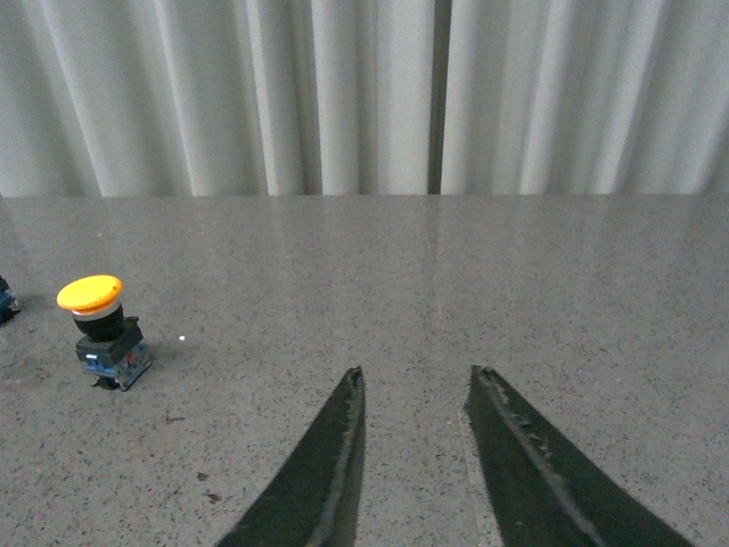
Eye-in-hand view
Operator: Distance between end-effector fingertips and the yellow button? (in cm)
Robot: 26.7 cm
